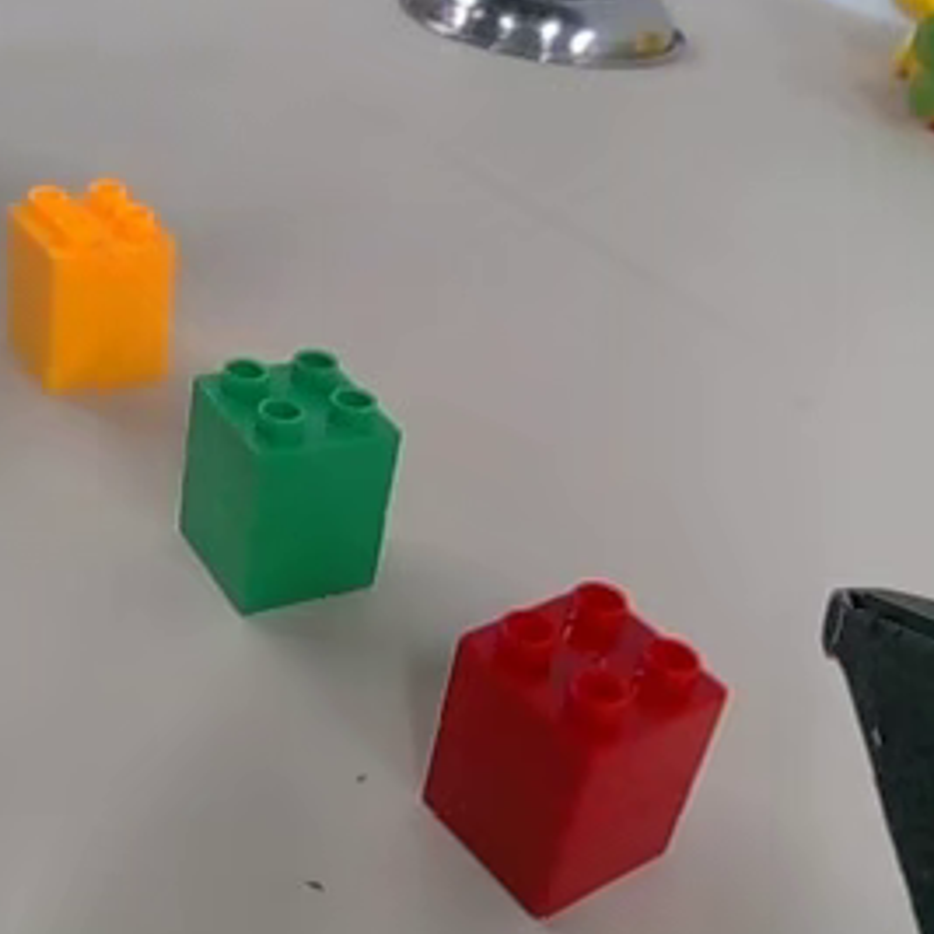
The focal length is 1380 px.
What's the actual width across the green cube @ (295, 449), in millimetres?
Somewhere near 45 millimetres.

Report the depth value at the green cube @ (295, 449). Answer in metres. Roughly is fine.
I'd estimate 0.27 metres.

